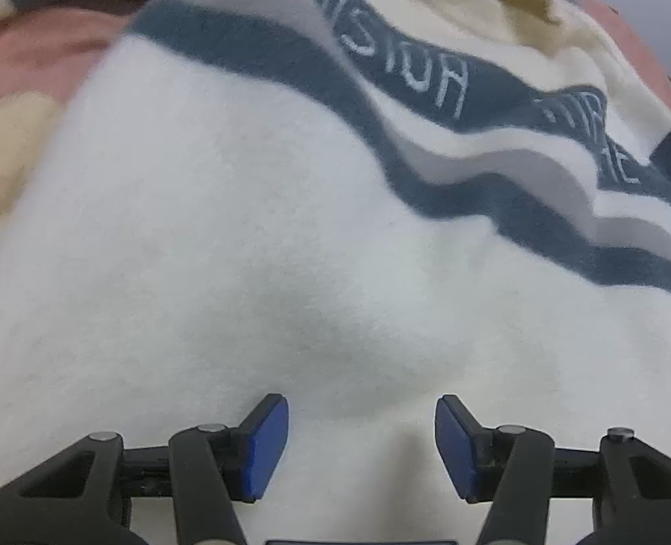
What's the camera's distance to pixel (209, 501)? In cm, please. 7.3
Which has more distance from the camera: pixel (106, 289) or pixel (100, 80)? pixel (100, 80)
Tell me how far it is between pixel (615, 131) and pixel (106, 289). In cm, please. 46.0
